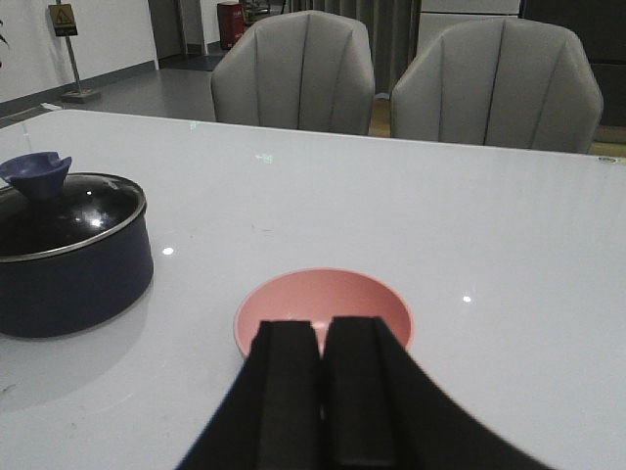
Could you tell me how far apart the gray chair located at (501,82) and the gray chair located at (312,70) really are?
51.2 cm.

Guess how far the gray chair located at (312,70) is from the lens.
139.2 cm.

